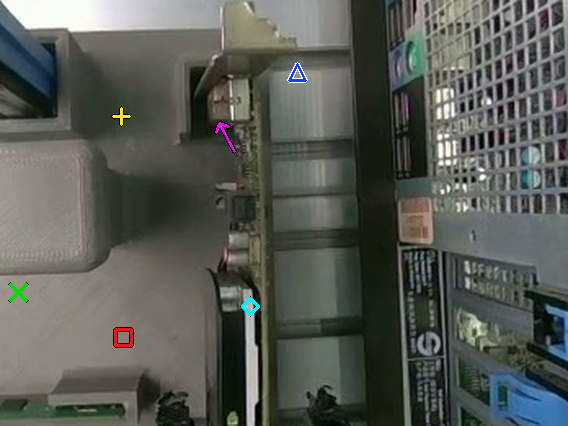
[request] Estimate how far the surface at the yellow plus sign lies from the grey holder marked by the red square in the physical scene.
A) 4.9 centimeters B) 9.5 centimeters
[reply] B
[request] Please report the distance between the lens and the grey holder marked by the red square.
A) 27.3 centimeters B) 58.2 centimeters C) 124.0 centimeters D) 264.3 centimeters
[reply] A
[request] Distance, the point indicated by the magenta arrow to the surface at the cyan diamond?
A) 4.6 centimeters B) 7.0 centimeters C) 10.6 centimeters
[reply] B
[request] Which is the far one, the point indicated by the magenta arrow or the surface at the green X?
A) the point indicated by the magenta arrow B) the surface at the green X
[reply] B
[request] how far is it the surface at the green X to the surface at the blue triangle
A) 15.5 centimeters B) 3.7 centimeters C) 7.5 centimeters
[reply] A
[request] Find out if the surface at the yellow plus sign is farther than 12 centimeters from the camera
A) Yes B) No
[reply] A
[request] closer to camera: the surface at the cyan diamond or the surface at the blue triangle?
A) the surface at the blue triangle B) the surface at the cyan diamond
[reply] B
